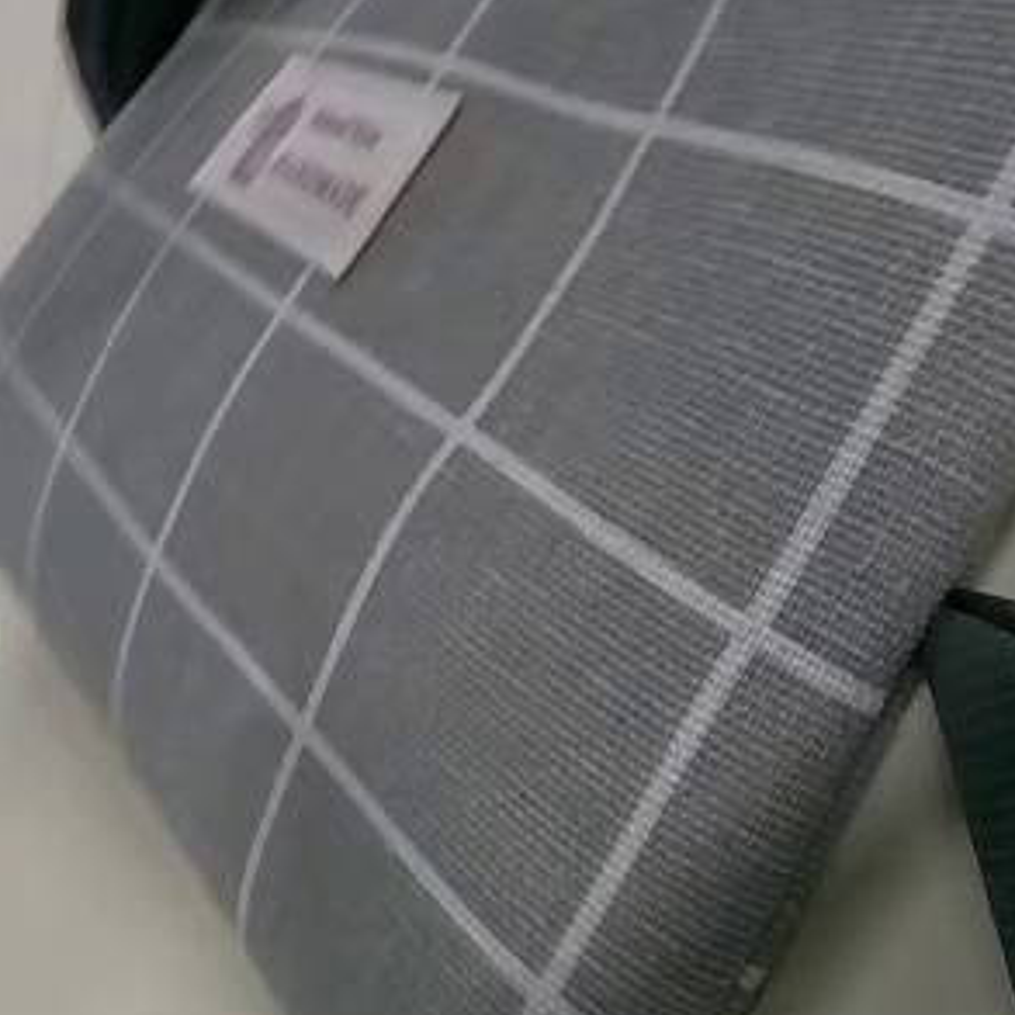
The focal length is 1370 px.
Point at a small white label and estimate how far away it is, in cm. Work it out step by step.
Pixel: (323, 168)
Edge pixels: (264, 234), (373, 74)
Span in pixels = √((373 − 264)² + (234 − 74)²) = 194 px
Real span ≈ 2.4 cm
Depth = focal length × real span ÷ span in pixels = 1370 × 2.4 ÷ 194 = 16.9 cm
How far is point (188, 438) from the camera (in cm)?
17.0
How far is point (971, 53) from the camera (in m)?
0.101
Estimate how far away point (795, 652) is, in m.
0.098
